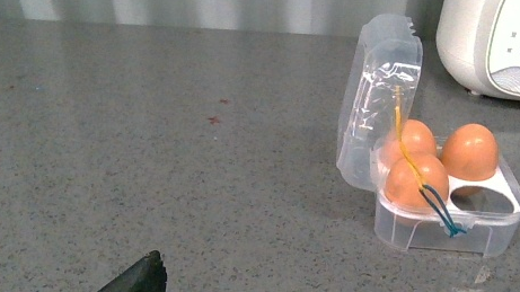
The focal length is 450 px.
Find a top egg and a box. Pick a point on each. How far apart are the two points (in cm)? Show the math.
Top egg: pixel (470, 150), depth ≈ 32.6 cm
Box: pixel (382, 82), depth ≈ 25.6 cm
Difference across the image ≈ 8.3 cm
Depth difference = 32.6 − 25.6 = 7.0 cm
Straight-line distance = √(difference across the image² + depth difference²) = √(8.3² + 7.0²) = 10.9 cm
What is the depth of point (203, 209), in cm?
33.7
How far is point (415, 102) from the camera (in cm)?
53.1
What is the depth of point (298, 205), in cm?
34.5
